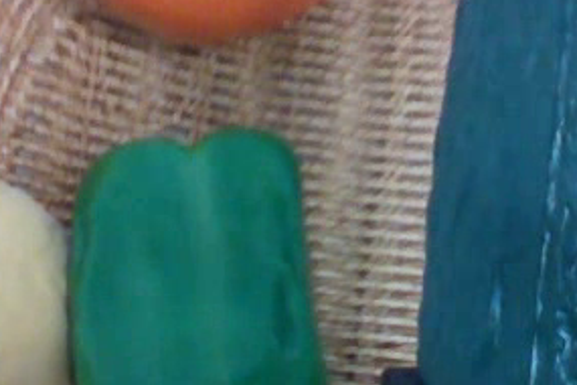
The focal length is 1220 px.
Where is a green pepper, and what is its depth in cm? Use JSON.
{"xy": [193, 327], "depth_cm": 29.8}
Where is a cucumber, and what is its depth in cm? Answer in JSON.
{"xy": [565, 128], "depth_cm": 15.2}
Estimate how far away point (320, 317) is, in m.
0.358
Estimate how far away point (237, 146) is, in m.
0.312
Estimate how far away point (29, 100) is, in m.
0.372
